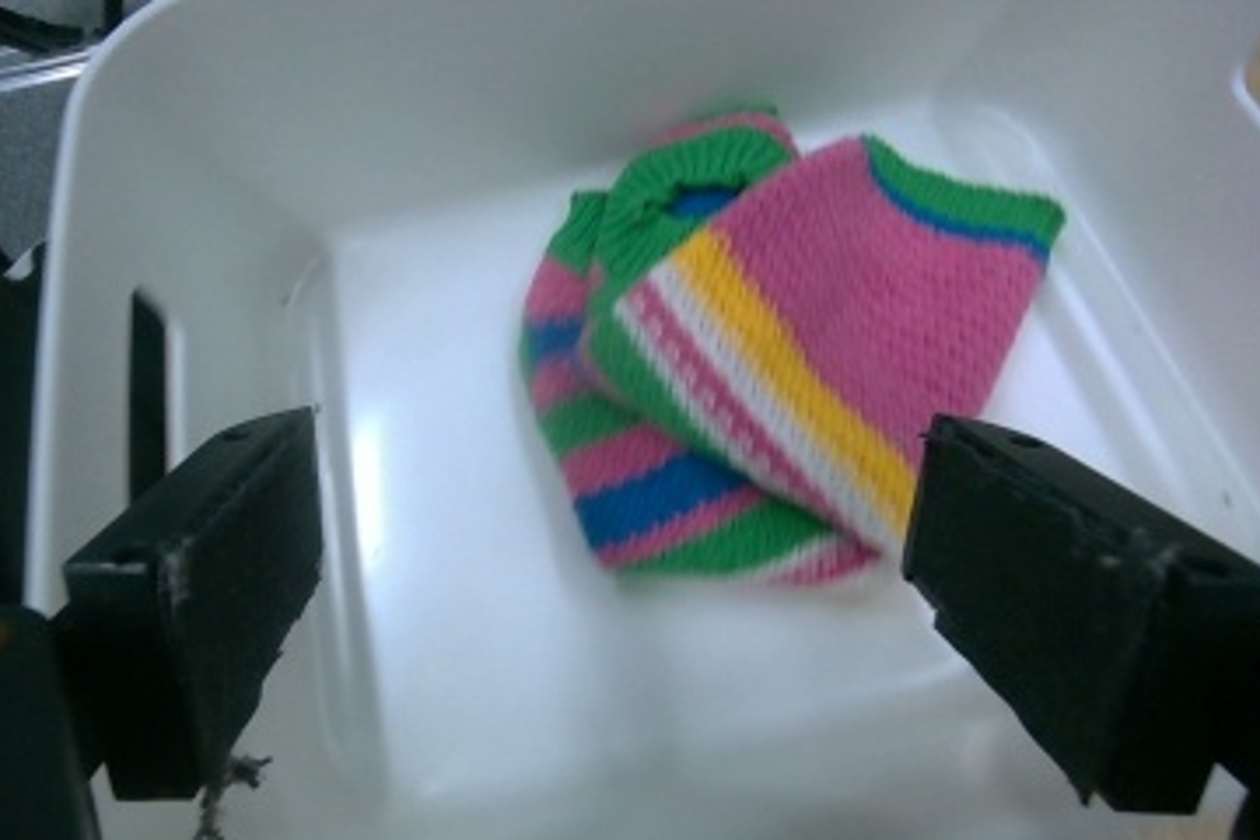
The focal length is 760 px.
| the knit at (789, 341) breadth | 113 mm |
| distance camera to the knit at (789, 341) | 182 mm |
